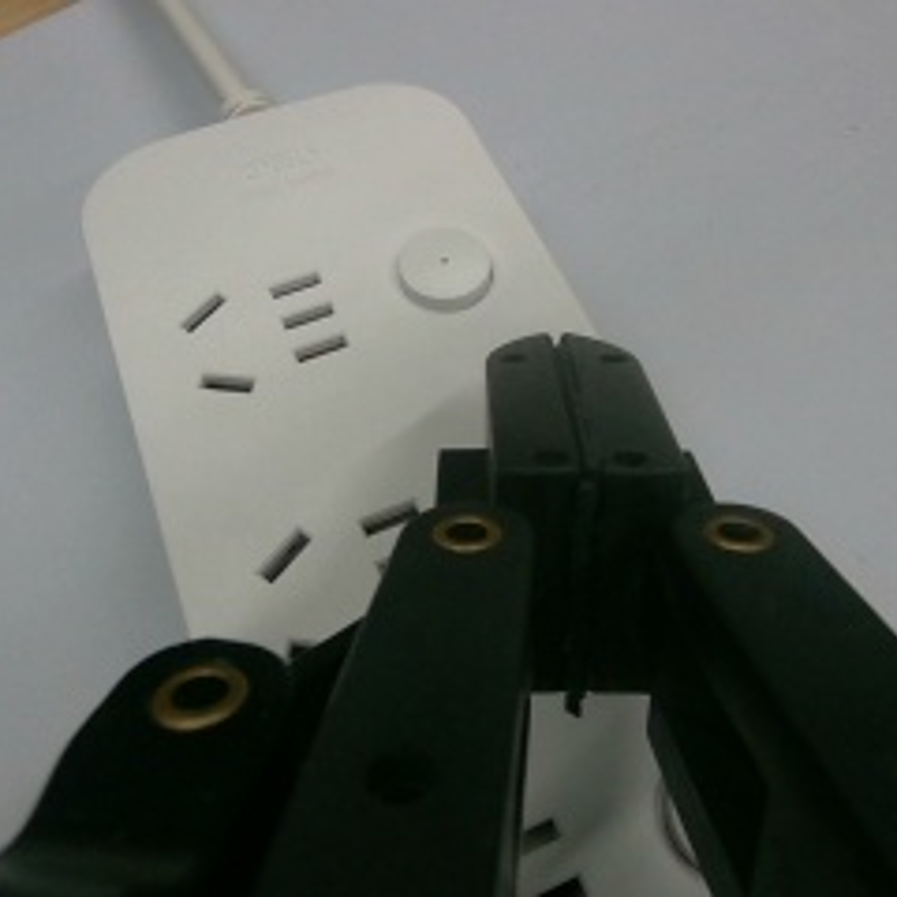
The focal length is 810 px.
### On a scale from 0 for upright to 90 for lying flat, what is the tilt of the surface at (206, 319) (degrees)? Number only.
88

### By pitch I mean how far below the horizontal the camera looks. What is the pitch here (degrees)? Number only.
62

